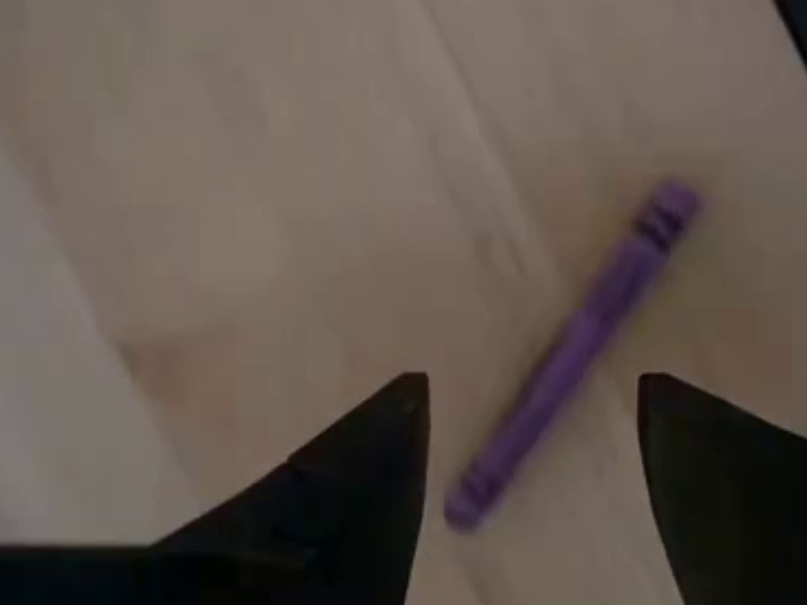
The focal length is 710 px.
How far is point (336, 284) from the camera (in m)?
0.145
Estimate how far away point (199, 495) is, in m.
0.156
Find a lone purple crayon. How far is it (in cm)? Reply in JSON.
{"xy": [573, 353], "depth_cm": 13.8}
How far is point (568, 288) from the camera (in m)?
0.139
